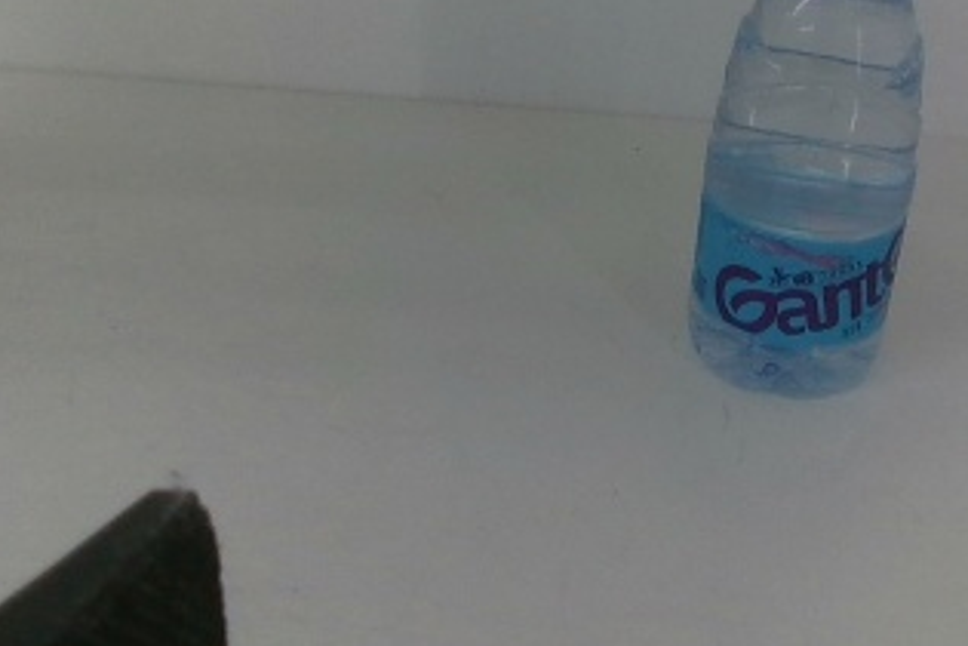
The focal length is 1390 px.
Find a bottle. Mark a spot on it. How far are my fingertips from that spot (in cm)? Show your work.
Where the fingertips would meet: at (640, 607), depth ≈ 11.9 cm
Bottle: at (809, 158), depth ≈ 40.6 cm
Ahead = object depth − fingertip depth = 40.6 − 11.9 = 28.7 cm
Right of the fingertips ≈ 6.7 cm
Down from the fingertips ≈ -5.4 cm
Total distance = √(ahead² + right² + down²) = √(28.7² + 6.7² + (-5.4)²) = 30.0 cm
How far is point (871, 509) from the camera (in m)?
0.40
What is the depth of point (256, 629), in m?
0.34
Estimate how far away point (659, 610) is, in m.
0.35
